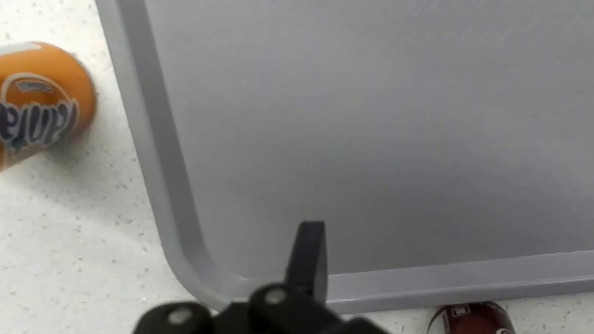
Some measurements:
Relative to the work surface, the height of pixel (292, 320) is 22 cm.
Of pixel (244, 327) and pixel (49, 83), pixel (49, 83) is lower.
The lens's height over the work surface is 31 cm.
